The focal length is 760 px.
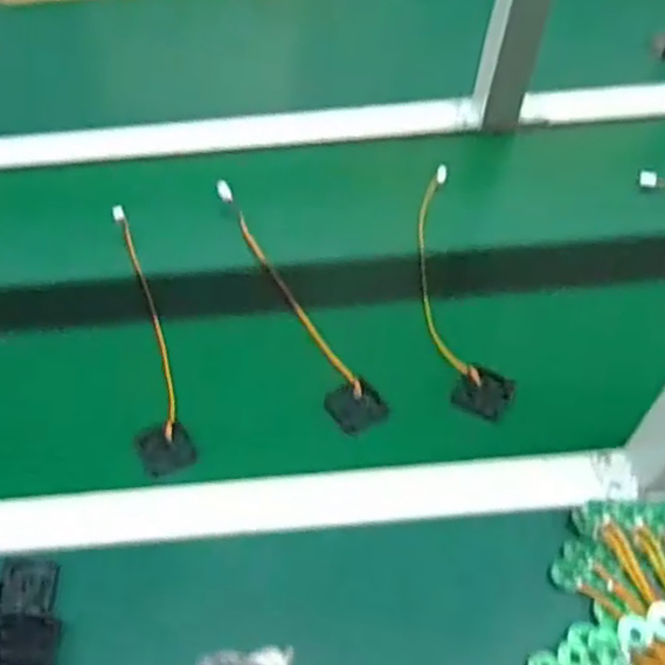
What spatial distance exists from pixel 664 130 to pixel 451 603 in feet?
1.648

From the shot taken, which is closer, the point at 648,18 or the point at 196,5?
the point at 648,18

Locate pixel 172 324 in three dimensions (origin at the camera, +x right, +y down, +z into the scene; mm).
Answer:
(-157, -7, 738)

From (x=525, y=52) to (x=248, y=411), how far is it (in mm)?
427

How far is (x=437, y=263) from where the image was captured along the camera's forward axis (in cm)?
82.7

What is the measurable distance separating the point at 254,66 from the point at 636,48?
0.497 m

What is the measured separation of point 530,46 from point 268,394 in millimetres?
408

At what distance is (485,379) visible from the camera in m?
0.640

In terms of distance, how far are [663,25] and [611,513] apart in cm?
60.9

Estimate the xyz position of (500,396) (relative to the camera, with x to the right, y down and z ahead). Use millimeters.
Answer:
(134, 55, 638)

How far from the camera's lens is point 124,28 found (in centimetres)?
112.7

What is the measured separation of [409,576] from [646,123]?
0.505 m

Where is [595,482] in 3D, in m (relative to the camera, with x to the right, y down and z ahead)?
(0.191, 0.113, 0.577)

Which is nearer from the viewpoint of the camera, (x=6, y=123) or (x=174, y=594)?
(x=174, y=594)

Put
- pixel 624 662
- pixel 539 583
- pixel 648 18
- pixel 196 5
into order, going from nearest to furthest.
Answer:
1. pixel 624 662
2. pixel 539 583
3. pixel 648 18
4. pixel 196 5

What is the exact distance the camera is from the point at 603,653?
1.587 ft

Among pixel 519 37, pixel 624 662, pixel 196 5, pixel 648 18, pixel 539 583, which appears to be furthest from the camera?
pixel 196 5

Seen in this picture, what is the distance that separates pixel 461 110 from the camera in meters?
0.865

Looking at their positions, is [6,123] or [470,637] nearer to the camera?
[470,637]

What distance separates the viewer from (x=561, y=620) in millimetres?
517

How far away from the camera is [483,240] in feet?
2.963

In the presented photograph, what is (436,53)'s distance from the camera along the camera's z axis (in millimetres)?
1091

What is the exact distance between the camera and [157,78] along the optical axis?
1159mm
